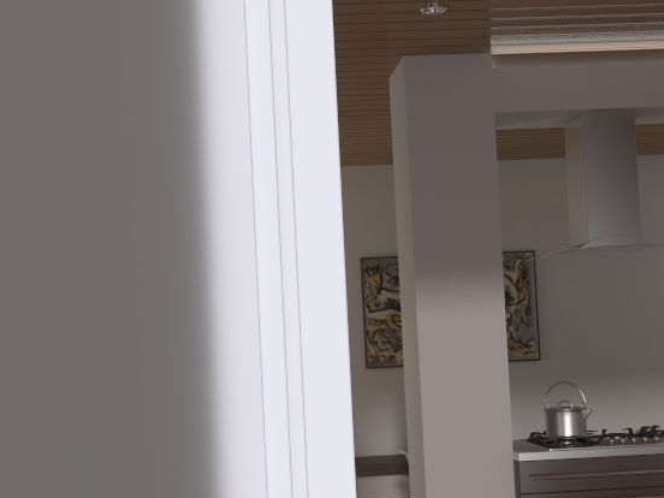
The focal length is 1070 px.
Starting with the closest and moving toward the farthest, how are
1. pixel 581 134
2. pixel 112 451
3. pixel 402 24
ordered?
pixel 112 451 < pixel 402 24 < pixel 581 134

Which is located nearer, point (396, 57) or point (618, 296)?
point (396, 57)

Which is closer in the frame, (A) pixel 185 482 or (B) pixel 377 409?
(A) pixel 185 482

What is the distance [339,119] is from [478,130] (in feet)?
4.72

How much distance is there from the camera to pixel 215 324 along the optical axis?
4.11 feet

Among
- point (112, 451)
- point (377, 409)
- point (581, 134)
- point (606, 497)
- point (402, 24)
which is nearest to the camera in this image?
point (112, 451)

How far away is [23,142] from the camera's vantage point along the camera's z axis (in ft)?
4.10

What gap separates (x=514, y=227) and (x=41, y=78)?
6846 mm

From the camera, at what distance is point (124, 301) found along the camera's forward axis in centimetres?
124

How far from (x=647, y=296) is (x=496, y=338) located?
11.5ft

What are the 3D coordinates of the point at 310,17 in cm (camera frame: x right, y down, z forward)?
(-3, -28, 133)

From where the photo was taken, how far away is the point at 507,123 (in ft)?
17.0

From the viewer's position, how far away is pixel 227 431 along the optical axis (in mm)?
1244

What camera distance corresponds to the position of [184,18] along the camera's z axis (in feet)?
4.21

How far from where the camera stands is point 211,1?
129 centimetres

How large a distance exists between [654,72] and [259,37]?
4.05 metres

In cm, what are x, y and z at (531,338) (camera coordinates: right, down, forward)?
(144, 65, 781)

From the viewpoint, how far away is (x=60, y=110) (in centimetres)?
126

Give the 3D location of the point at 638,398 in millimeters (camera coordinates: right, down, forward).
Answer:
(2229, 1096, 7875)

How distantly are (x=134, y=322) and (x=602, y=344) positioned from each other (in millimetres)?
7023

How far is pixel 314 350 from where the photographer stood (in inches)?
50.9

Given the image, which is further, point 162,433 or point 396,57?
point 396,57

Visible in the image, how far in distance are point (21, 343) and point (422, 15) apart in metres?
3.31
